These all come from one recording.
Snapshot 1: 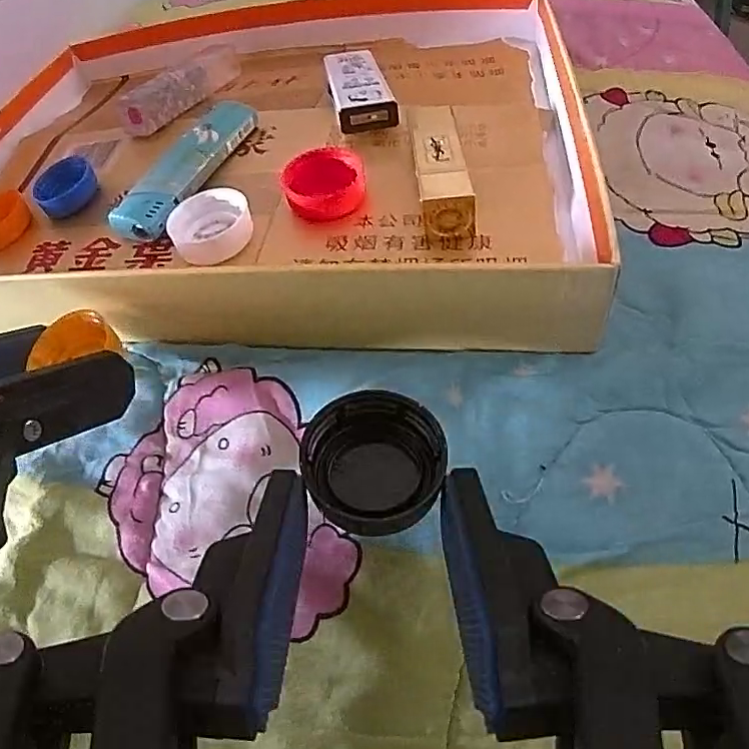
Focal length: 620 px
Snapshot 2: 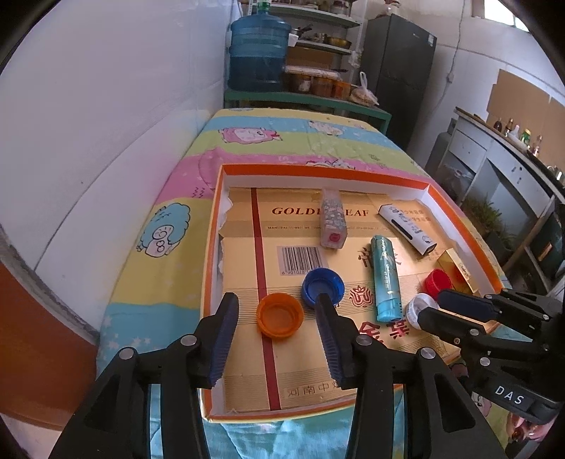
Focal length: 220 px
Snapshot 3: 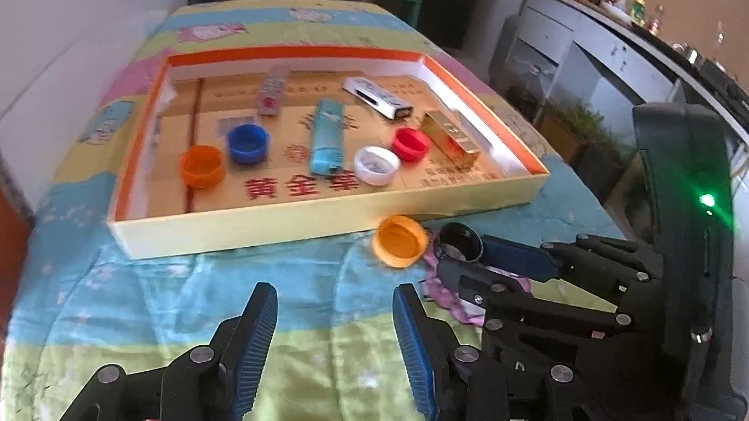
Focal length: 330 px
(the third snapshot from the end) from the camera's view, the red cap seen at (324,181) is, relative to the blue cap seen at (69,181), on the right.
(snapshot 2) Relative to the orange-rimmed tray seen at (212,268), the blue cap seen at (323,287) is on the right in the image.
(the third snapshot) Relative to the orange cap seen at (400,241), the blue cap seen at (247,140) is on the left in the image.
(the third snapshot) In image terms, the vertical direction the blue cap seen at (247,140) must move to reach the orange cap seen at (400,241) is down.
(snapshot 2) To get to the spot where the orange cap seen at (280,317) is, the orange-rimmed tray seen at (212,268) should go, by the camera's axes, 4.7 cm to the right, 3.2 cm down and 0.4 cm back.
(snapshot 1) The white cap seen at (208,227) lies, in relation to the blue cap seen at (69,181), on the right side of it in the image.
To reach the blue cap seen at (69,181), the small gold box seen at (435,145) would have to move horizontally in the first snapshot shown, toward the left.
